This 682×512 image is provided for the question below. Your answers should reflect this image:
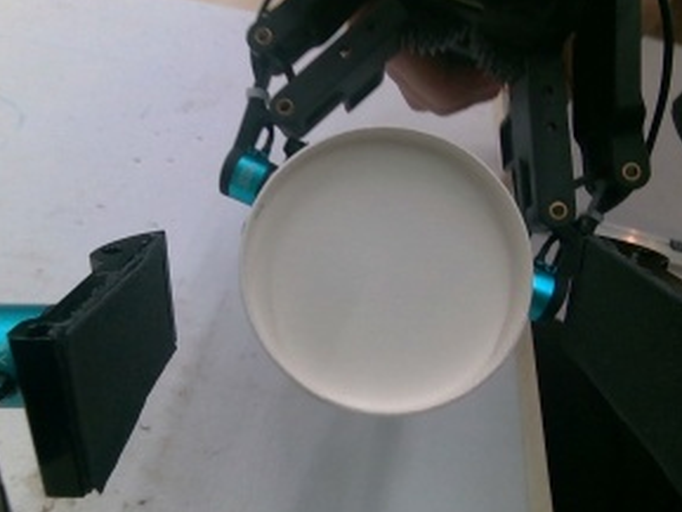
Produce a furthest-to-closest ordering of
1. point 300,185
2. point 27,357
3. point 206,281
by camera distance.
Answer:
point 206,281 > point 300,185 > point 27,357

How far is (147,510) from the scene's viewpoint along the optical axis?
7.10 inches

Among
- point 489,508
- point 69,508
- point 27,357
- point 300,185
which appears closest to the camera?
point 27,357

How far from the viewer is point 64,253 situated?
249mm

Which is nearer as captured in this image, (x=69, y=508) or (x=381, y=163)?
(x=381, y=163)

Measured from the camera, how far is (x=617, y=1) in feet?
0.452

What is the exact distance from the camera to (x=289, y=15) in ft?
0.477

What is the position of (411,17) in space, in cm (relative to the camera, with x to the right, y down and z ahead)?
(2.0, -6.8, 14.7)

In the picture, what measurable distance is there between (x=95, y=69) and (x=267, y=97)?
272 millimetres

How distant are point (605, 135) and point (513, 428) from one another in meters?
0.134

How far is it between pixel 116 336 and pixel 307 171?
1.66 inches

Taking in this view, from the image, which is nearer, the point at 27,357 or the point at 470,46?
the point at 27,357

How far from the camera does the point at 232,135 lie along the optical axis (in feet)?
1.082

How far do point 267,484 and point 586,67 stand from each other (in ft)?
0.580

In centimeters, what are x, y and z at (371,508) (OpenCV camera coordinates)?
(1.1, 9.5, 19.2)

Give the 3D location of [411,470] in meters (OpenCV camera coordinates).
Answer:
(0.028, 0.085, 0.204)

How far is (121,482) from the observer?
0.185 metres

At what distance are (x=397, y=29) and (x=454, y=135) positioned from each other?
0.748 feet

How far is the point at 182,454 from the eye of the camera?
0.640ft

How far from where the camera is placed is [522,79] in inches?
5.81

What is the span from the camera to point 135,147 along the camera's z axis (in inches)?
12.13

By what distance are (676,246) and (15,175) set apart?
53.01 inches

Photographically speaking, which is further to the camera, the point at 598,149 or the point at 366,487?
the point at 366,487
